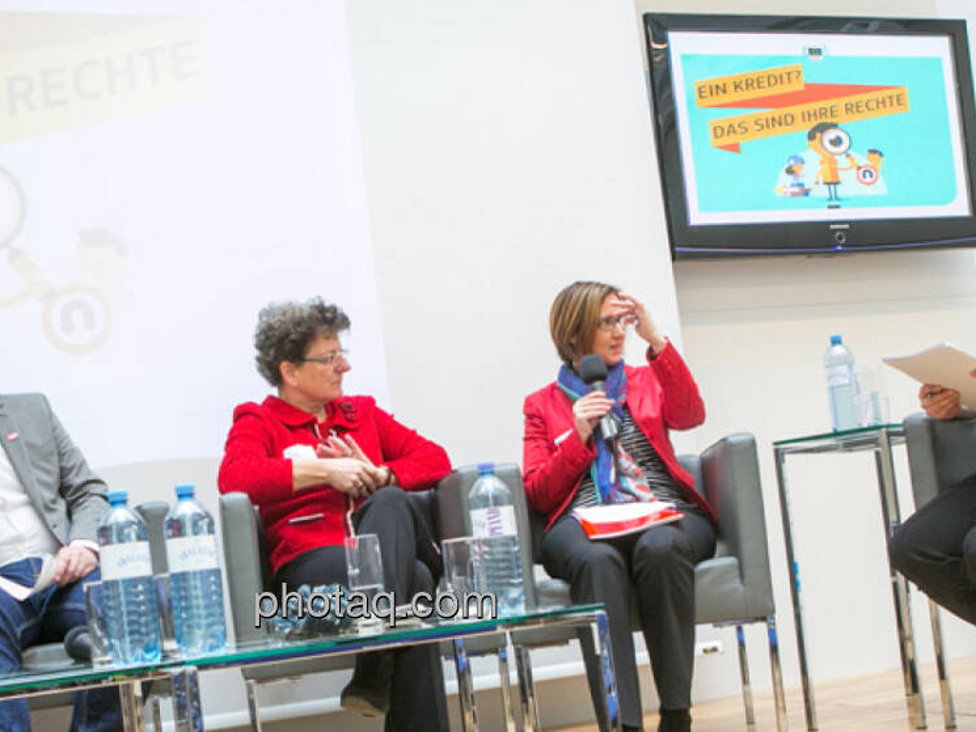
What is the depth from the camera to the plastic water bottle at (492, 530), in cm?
239.6
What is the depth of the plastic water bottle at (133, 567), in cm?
213.9
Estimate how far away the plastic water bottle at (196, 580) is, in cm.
216.8
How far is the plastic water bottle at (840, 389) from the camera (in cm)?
347.7
